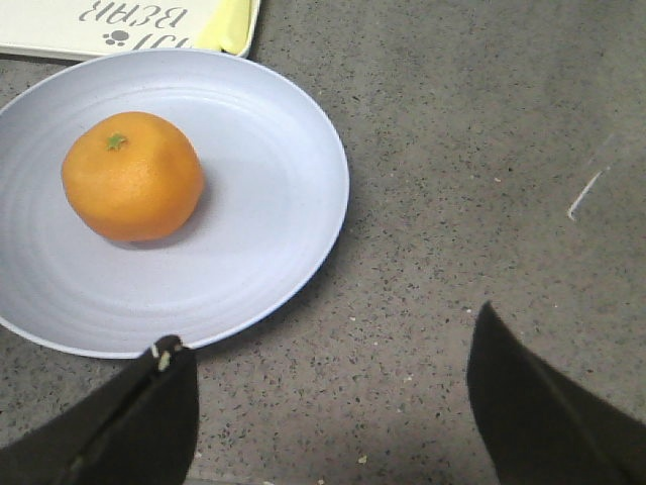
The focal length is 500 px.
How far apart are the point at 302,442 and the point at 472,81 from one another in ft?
0.997

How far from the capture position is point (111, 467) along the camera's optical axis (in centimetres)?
7.5

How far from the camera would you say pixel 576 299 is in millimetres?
299

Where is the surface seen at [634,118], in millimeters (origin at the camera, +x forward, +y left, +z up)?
(391, -245, 87)

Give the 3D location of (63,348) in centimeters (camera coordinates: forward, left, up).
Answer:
(23.3, 11.9, -5.5)

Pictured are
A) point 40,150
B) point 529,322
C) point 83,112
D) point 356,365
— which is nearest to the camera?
point 356,365

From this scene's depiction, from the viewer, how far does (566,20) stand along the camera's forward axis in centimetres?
45.8

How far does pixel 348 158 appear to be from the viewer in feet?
1.150

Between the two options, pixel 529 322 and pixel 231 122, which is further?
pixel 231 122

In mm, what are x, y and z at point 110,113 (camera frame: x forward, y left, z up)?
(349, 146, 82)

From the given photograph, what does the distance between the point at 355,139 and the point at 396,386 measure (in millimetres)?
177

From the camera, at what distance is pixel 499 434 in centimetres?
9.8

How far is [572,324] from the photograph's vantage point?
0.951 ft

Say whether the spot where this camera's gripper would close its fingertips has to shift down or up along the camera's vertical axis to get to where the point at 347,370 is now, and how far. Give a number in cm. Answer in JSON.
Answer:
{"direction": "down", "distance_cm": 4.3}

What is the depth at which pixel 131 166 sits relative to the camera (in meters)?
0.261

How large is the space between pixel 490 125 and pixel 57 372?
326 mm

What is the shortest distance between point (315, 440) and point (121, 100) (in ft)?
0.853

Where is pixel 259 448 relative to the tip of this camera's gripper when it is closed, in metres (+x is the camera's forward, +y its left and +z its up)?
(0.126, 0.032, -0.073)

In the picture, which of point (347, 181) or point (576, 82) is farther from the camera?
point (576, 82)

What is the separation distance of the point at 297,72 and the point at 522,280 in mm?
230

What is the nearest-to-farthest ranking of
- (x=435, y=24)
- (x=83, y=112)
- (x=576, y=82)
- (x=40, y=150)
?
1. (x=40, y=150)
2. (x=83, y=112)
3. (x=576, y=82)
4. (x=435, y=24)

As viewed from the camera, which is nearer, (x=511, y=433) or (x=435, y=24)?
(x=511, y=433)

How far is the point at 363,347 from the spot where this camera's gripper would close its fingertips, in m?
0.162

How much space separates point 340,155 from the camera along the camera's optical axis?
1.016ft

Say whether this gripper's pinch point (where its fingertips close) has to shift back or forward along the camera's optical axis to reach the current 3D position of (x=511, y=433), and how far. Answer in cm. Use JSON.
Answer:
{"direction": "back", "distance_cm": 2.4}

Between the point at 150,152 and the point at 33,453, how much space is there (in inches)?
8.44

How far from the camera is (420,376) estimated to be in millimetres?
267
